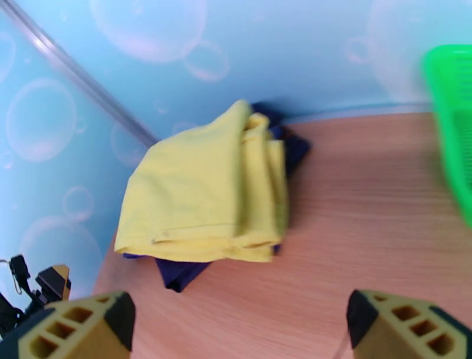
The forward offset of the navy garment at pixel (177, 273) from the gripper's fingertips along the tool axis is 0.209 m.
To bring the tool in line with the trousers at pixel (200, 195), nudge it left.
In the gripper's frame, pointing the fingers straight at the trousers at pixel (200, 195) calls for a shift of 0.057 m to the left and 0.080 m down.
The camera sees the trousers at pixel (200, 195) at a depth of 0.333 m.
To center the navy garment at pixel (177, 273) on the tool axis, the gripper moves 0.106 m to the left and 0.212 m down.
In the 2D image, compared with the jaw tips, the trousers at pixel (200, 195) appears higher.
